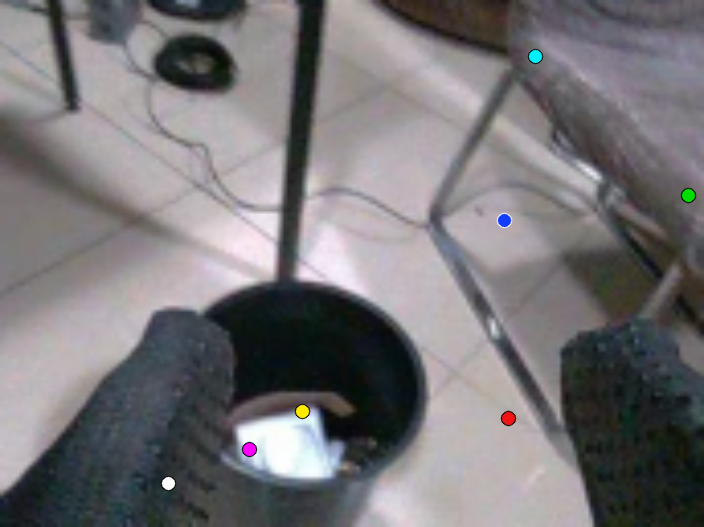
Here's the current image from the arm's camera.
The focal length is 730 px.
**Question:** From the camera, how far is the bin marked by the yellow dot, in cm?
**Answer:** 82.0 centimetres

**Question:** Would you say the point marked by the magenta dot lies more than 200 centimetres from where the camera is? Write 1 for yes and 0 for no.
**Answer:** 0

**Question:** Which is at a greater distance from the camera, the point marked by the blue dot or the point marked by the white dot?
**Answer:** the point marked by the blue dot

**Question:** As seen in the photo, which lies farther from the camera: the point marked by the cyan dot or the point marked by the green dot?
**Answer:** the point marked by the cyan dot

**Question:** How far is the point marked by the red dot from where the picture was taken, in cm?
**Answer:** 95.6 centimetres

